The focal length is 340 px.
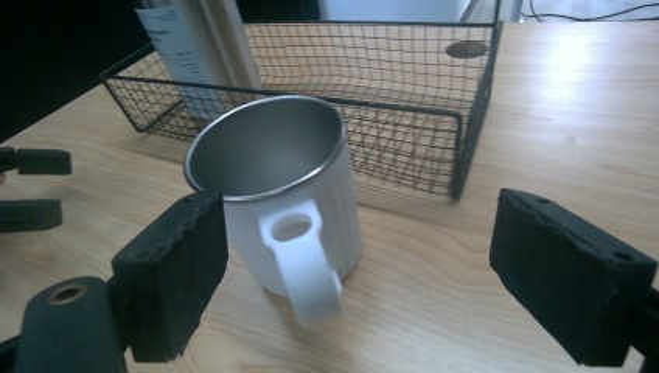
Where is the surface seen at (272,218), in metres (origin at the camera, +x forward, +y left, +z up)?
(0.150, 0.025, -0.014)

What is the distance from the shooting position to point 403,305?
20.8cm

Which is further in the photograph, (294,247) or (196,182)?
(196,182)

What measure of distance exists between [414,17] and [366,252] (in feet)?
6.36

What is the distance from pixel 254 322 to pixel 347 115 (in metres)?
0.23

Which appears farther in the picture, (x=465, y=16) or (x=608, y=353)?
(x=465, y=16)

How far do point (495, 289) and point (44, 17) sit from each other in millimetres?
934

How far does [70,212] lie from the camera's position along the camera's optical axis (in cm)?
33.3

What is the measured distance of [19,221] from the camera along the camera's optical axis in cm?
24.8

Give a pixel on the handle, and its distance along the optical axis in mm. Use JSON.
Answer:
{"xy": [302, 258], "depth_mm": 136}

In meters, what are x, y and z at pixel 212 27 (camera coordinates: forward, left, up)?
(0.300, 0.104, 0.142)

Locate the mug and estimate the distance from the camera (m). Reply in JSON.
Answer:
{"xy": [291, 210], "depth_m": 0.151}

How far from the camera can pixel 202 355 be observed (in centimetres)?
20.7

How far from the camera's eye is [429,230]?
0.24 m

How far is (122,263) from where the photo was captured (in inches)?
2.39

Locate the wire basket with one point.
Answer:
[468,117]

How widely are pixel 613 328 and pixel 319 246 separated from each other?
0.10 m

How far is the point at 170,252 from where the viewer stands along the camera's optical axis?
0.214 feet

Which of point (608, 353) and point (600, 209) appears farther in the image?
point (600, 209)

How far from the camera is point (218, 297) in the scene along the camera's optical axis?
233 millimetres
